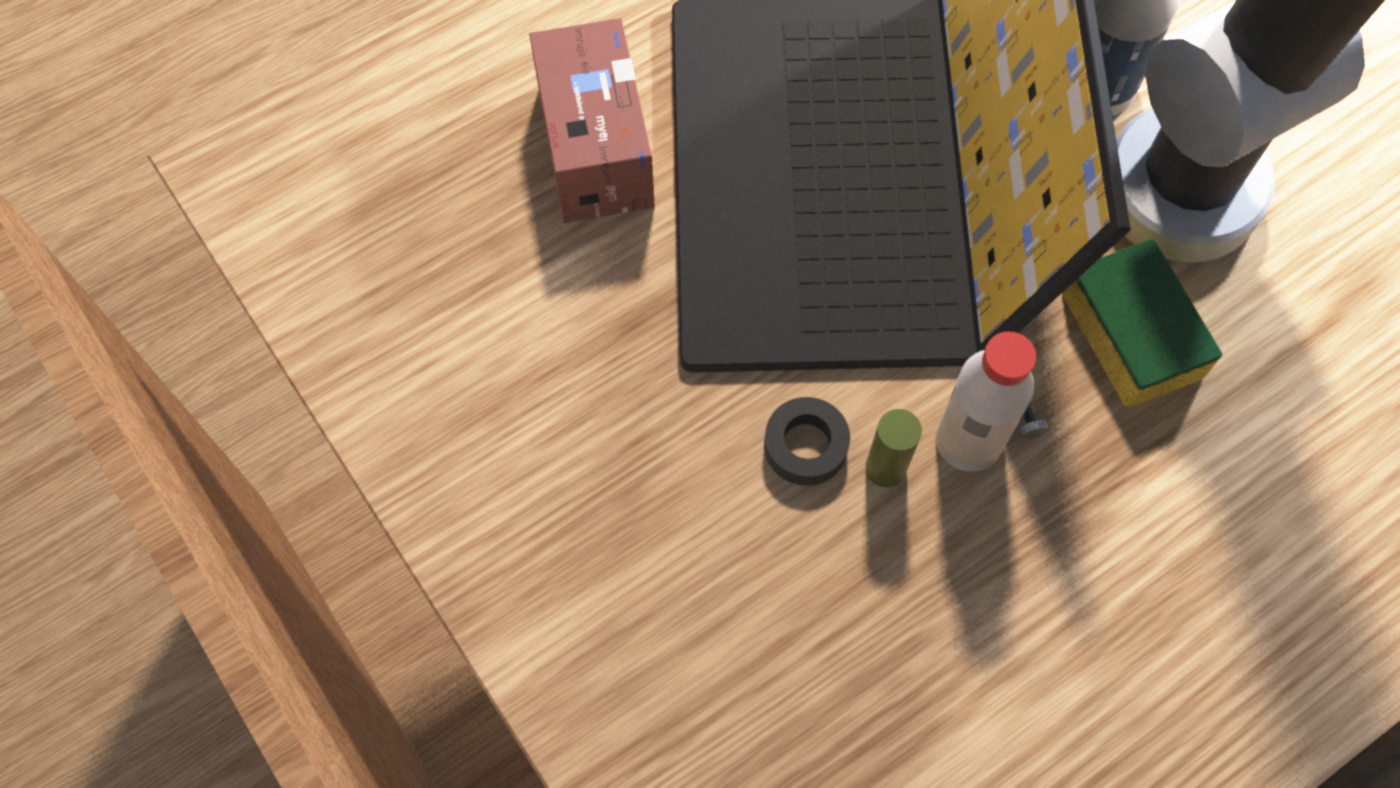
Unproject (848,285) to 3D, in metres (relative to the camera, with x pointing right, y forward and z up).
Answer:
(0.105, 1.025, 0.077)

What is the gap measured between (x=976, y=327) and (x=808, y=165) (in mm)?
174

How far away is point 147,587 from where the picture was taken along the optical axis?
5.318 feet

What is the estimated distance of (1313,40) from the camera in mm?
832

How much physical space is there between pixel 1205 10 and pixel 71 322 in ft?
2.86

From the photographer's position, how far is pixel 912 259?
103.4 centimetres

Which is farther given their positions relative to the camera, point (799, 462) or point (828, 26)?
point (828, 26)

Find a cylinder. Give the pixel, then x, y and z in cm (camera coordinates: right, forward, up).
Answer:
[893,447], at (12.2, 91.4, -3.4)

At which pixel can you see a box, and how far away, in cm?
[593, 120], 100.9 cm

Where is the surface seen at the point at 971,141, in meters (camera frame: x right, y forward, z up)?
(0.195, 1.040, 0.181)

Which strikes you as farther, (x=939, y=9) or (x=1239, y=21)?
(x=939, y=9)

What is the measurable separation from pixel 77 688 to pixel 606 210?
36.38 inches

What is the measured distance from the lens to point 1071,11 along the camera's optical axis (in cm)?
90.9

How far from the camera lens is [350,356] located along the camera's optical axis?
101.6 centimetres

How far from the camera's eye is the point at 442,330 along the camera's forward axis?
1.02 m

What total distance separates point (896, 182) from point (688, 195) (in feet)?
0.50

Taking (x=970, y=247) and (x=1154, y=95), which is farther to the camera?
(x=970, y=247)

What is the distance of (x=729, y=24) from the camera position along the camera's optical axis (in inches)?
43.79

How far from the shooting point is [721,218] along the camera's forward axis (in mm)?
1046
